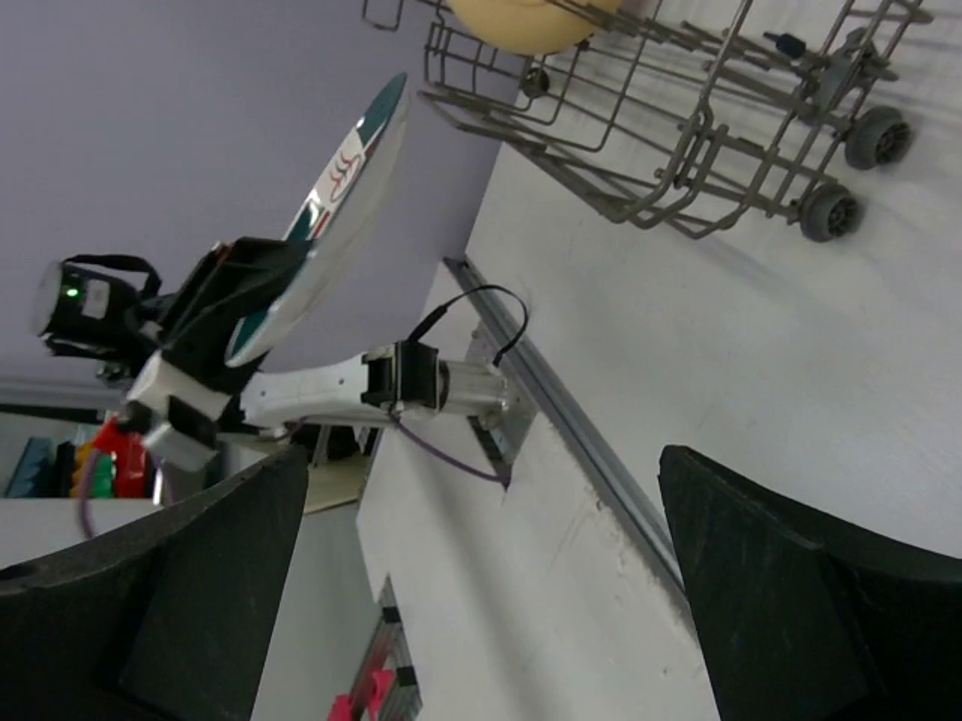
Moving sideways at a steady speed, the rack located at <740, 101> would exit the picture slowest by heading which way, right or left?

Left.

To move the rack located at <740, 101> away from the middle of the image, do I slide it right or left?

Right.

